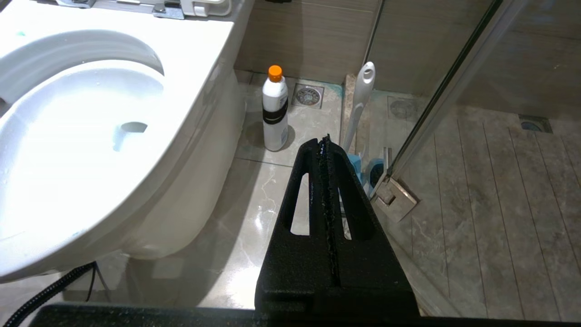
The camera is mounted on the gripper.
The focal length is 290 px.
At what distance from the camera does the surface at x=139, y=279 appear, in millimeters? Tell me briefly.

From where the picture was taken, the surface at x=139, y=279 is about 654mm away.

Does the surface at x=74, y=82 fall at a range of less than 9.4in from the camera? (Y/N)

N

